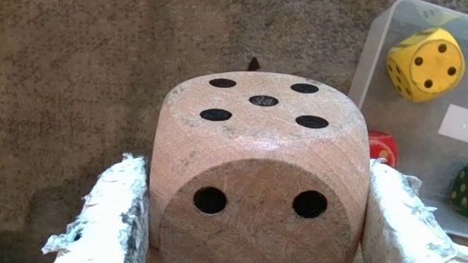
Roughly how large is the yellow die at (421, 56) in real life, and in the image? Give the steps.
Actual size ≈ 5.6 cm
Edge pixels: (411, 35), (440, 94)
Size in pixels = sqrt((440 - 411)^2 + (94 - 35)^2) = 66 px
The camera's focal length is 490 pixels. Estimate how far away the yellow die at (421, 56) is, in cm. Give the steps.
Distance from the camera = focal length * actual size / size in pixels = 490 * 5.6 / 66 = 41.6 cm
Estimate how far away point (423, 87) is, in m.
0.42
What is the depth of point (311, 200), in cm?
10.7
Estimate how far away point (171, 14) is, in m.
0.46
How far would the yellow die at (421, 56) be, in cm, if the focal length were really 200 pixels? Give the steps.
Distance from the camera = focal length * actual size / size in pixels = 200 * 5.6 / 66 = 17.0 cm
